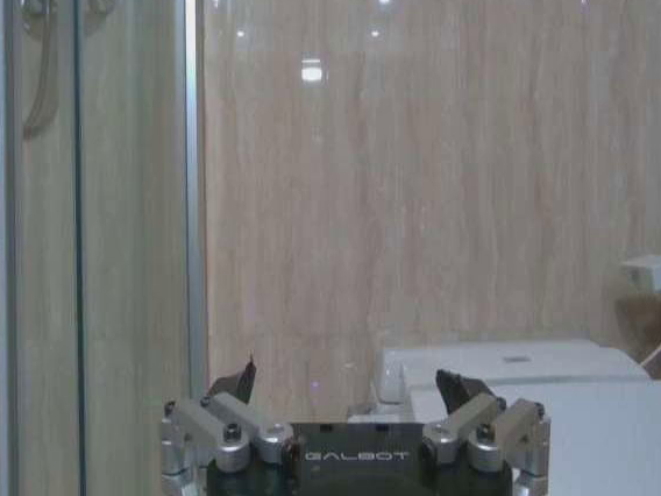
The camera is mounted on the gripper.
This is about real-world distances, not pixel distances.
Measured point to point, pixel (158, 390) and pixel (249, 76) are 531 mm apart.
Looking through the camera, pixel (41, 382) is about 389 mm away.
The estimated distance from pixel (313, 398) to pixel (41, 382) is 521 mm.
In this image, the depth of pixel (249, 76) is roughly 858 mm.
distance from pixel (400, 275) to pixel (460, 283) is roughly 136 mm
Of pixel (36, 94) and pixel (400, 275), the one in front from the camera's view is pixel (36, 94).
